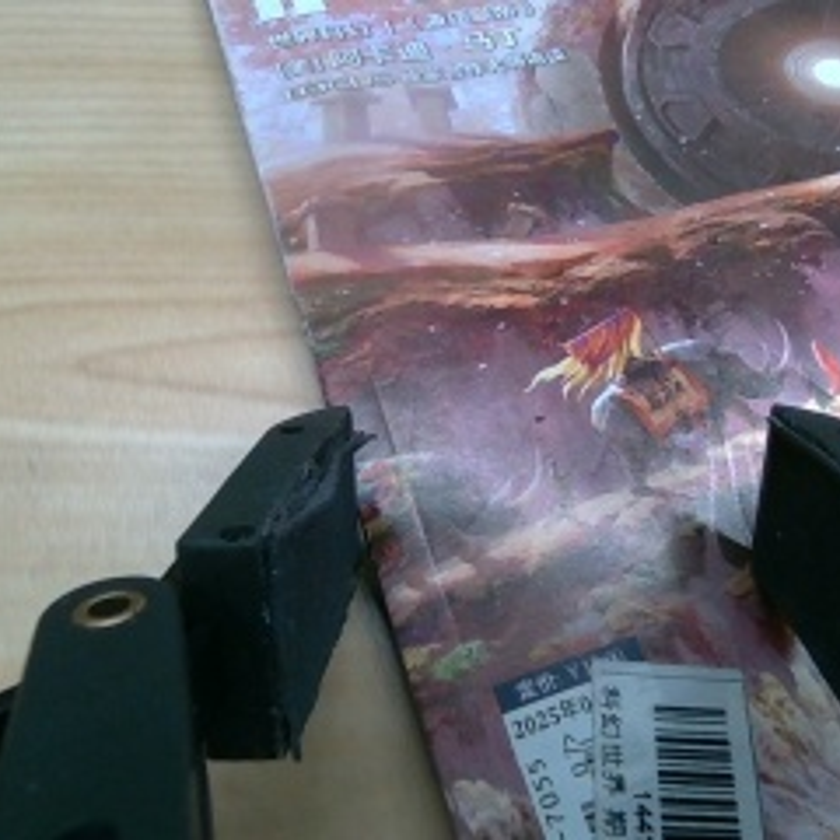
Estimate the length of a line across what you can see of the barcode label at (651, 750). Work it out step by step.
Real span ≈ 1.8 cm
Edges: (596, 750), (750, 750)
Span in pixels = 750 - 596 = 154 px
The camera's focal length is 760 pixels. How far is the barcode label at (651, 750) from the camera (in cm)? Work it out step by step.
Depth = focal length × real span / span in pixels = 760 × 1.8 / 154 = 8.9 cm
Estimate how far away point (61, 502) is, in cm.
11.6
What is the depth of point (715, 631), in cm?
9.5
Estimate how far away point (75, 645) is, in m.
0.06
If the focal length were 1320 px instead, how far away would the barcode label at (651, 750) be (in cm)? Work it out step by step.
Depth = focal length × real span / span in pixels = 1320 × 1.8 / 154 = 15.4 cm
